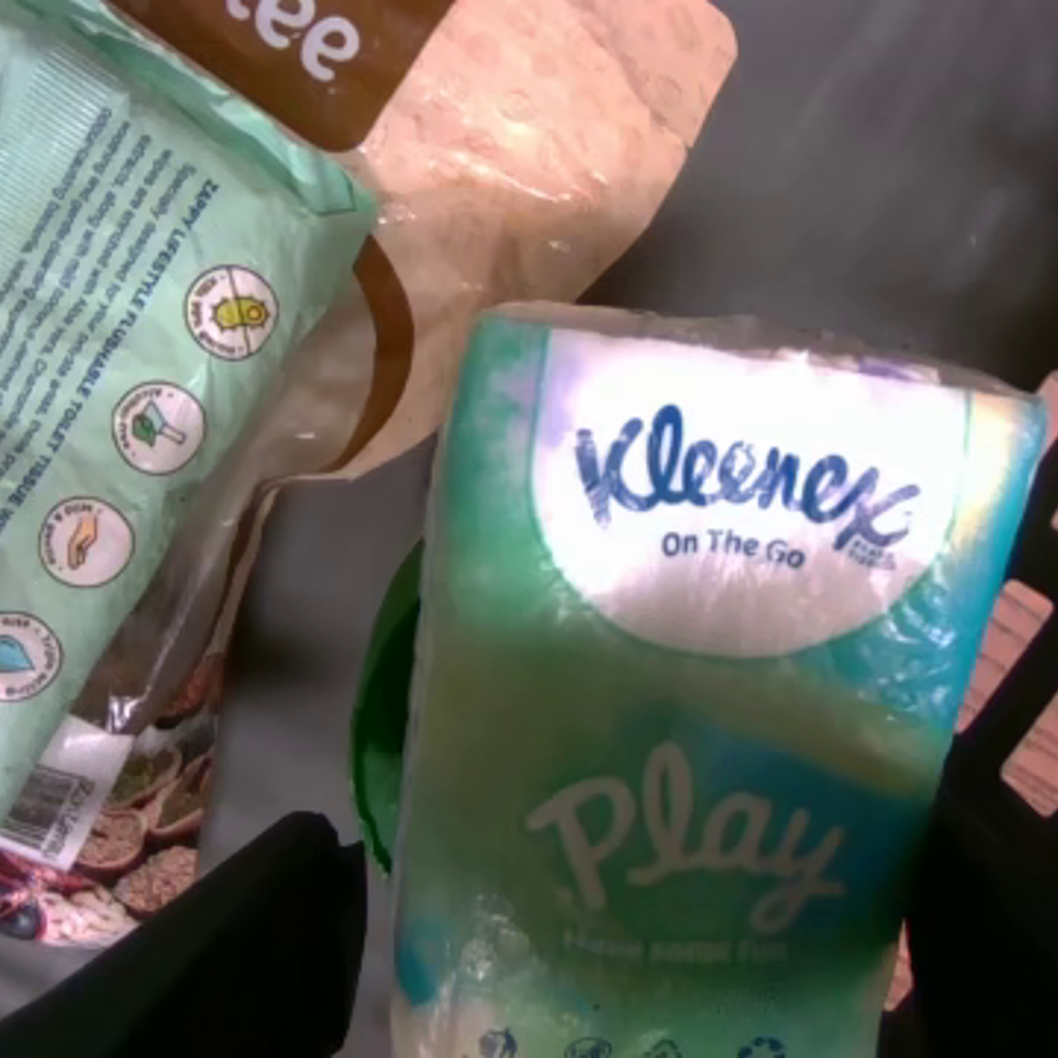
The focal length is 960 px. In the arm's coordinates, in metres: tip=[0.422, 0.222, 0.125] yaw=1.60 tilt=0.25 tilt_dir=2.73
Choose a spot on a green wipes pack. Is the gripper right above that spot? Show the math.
Green wipes pack: at (7, 254)
Spot straight below the gripper: (592, 868)
Gap right in the picture ≈ -0.074 m
Gap up in the picture ≈ 0.061 m
Picture right, in the arm's axes = (cos(yaw), sin(yaw)) = (cos(1.60), sin(1.60)) = (-0.029, 1.000)
Picture up, in the arm's axes = (-sin(yaw), cos(yaw)) = (-1.000, -0.029)
Move = gap right × picture right + gap up × picture up = -0.074 × (-0.029, 1.000) + 0.061 × (-1.000, -0.029) = (-0.059, -0.076) m
Target = tip + move = (0.422, 0.222) + (-0.059, -0.076) = (0.363, 0.146) m
Length of the move = √((-0.059)² + (-0.076)²) = 0.096 m
Lined up (within 0.02 m)? 0.096 ≥ 0.02, so no
